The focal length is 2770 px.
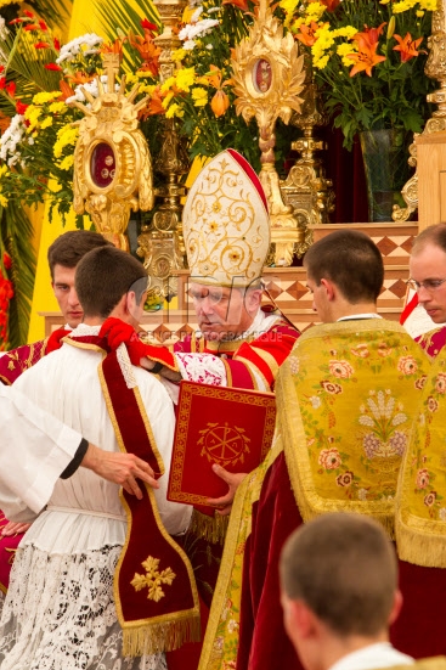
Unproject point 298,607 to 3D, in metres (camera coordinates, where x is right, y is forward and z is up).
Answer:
(0.11, 3.95, -0.39)

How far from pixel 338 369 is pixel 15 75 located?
8731mm

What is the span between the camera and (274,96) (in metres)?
11.4

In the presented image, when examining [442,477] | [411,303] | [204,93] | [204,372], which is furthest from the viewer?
[204,93]

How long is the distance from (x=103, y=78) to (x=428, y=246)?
17.3 feet

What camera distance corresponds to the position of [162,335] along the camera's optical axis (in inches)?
440

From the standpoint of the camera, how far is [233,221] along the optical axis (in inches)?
369

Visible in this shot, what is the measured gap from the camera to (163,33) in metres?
12.8

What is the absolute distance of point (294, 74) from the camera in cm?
1142

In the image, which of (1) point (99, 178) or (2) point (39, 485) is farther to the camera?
(1) point (99, 178)

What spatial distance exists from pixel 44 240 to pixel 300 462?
8.77 meters

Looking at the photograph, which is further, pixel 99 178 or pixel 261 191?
pixel 99 178

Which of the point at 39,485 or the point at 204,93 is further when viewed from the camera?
the point at 204,93

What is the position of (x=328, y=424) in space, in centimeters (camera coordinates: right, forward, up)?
(26, 681, -22)

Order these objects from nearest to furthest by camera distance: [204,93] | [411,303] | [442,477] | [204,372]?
[442,477]
[204,372]
[411,303]
[204,93]

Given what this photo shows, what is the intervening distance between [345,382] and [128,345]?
977 mm

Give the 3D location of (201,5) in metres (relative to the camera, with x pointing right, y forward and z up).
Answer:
(-0.10, 12.49, 1.49)

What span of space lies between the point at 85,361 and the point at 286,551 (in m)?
3.66

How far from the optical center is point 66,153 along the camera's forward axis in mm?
12914

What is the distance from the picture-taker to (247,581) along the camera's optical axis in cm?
716

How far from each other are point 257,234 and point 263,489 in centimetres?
241

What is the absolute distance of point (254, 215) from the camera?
9.35 metres

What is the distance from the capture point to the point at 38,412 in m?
7.31
